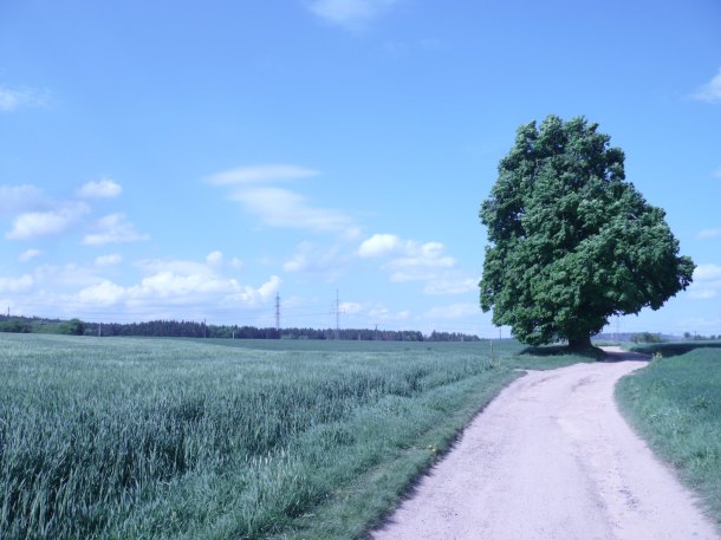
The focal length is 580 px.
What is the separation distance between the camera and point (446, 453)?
1086 centimetres

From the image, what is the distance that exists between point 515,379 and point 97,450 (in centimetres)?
2000

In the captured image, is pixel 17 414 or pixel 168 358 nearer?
pixel 17 414

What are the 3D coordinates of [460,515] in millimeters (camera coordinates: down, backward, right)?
(3165, -7469, 1286)

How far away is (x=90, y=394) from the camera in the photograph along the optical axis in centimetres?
1232

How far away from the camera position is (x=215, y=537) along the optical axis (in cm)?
613

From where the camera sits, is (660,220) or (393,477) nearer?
(393,477)

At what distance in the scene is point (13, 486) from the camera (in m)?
6.39

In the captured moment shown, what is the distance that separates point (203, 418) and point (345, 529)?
15.0 ft

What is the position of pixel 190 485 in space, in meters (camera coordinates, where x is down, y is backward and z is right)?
(2.91, -7.84, -2.29)

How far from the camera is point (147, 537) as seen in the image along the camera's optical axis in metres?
6.14

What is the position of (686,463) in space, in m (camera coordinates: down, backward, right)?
(3.16, -9.45, 5.31)

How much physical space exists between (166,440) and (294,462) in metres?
2.04

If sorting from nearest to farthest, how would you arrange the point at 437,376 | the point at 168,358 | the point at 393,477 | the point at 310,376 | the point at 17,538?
the point at 17,538 → the point at 393,477 → the point at 310,376 → the point at 437,376 → the point at 168,358

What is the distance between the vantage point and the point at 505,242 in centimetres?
4059

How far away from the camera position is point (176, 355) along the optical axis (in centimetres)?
3869

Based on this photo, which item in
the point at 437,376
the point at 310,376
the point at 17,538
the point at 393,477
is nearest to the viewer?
the point at 17,538

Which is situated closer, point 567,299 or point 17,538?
point 17,538

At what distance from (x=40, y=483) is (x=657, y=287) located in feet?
122

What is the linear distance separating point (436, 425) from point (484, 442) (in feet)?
4.51

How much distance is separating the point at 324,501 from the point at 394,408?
6902 millimetres

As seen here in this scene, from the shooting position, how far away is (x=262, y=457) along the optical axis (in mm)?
9445

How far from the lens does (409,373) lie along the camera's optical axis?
22.7 m
